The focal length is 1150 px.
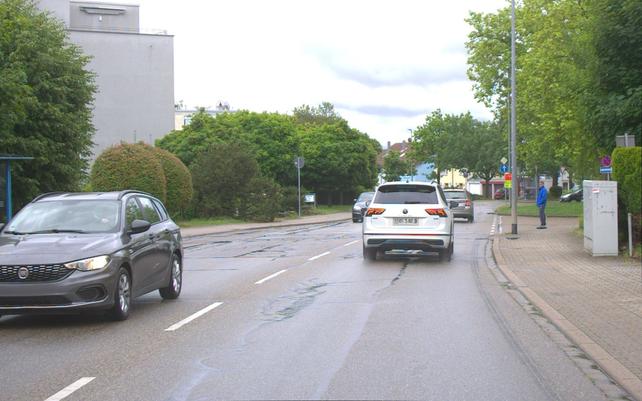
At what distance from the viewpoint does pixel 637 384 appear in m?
8.79

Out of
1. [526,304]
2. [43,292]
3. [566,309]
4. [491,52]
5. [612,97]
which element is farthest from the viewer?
[491,52]

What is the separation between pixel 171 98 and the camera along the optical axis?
70962 millimetres

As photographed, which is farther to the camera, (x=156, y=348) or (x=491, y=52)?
(x=491, y=52)

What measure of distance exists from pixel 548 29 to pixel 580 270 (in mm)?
46042

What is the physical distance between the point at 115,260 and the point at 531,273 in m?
9.27

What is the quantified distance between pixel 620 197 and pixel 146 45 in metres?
51.0

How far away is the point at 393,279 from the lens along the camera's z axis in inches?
746

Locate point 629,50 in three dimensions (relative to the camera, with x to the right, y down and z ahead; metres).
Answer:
(8.39, -3.91, 30.98)

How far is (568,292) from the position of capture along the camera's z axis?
16.3 metres

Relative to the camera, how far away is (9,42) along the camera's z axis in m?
29.7

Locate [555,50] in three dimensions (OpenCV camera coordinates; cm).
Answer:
(1271, -776, 6141)

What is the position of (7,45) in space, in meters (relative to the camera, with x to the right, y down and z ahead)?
(-7.57, -3.65, 27.81)

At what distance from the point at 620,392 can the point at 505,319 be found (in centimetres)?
459

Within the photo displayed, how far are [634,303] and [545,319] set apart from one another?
5.80 feet

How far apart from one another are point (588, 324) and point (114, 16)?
62214mm

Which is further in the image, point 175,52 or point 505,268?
point 175,52

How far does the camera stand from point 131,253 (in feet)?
43.8

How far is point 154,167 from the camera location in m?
44.7

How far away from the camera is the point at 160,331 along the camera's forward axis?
12.0 metres

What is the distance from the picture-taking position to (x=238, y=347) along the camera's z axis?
10847mm

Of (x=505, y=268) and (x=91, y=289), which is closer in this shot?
(x=91, y=289)

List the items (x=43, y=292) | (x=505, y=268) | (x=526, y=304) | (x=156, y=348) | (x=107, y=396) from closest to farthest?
(x=107, y=396) < (x=156, y=348) < (x=43, y=292) < (x=526, y=304) < (x=505, y=268)
